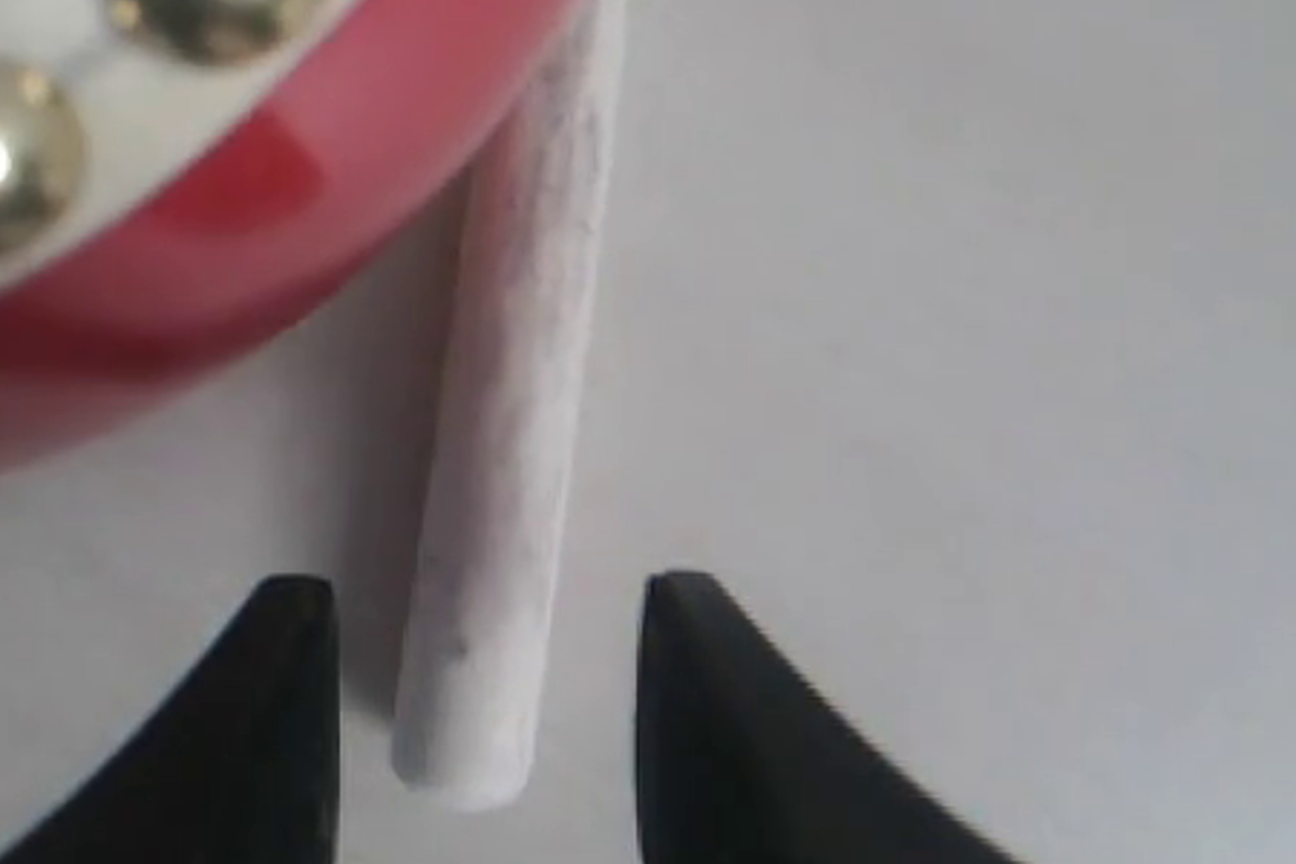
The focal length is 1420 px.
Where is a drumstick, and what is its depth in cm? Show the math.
Pixel: (476, 632)
Edges: (449, 346), (583, 364)
Size in the image = √((583 - 449)² + (364 - 346)²) = 135 px
Physical size ≈ 1.5 cm
Distance = focal length · physical size / size in the image = 1420 · 1.5 / 135 = 15.8 cm
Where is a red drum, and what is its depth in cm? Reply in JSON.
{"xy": [73, 139], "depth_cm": 5.8}
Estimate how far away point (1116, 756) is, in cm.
16.1
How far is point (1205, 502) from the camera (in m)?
0.160
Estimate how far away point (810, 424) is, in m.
0.157
